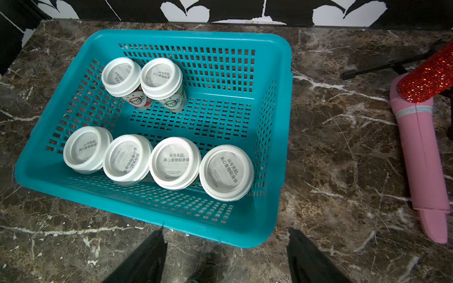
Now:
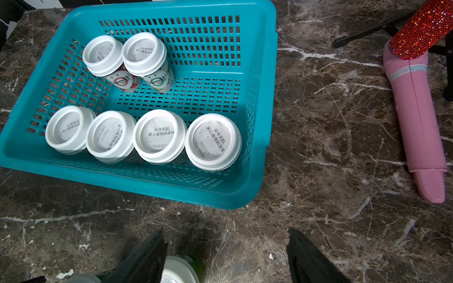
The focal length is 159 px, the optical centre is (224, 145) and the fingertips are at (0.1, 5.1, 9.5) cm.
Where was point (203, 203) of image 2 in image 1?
[219, 240]
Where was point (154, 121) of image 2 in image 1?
[169, 147]
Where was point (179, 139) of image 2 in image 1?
[194, 167]
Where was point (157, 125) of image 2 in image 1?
[172, 151]
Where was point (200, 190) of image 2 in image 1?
[216, 226]
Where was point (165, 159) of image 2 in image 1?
[180, 186]
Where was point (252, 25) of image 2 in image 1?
[267, 60]
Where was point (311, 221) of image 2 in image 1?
[317, 252]
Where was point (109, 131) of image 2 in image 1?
[125, 154]
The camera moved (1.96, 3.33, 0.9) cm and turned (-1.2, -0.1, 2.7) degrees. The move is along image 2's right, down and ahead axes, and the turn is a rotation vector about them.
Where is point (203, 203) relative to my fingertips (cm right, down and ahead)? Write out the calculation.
In image 1: (219, 240)
Lens distortion: small, but non-square pixels can throw off triangulation
Depth by eye: about 15.2 cm
Right of the camera: about -2.0 cm
Down from the camera: about 5.2 cm
Offset = (right, down, depth) - fingertips = (-2.0, 5.2, 15.2) - (0.1, 5.1, 9.5) = (-2.1, 0.1, 5.7) cm
Between the fingers? no
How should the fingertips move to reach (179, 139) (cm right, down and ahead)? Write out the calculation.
In image 1: (194, 167)
Lens distortion: small, but non-square pixels can throw off triangulation
Depth by eye: about 20.6 cm
Right of the camera: about -5.7 cm
Down from the camera: about -0.7 cm
Offset = (right, down, depth) - fingertips = (-5.7, -0.7, 20.6) - (0.1, 5.1, 9.5) = (-5.8, -5.8, 11.1) cm
Between the fingers? no
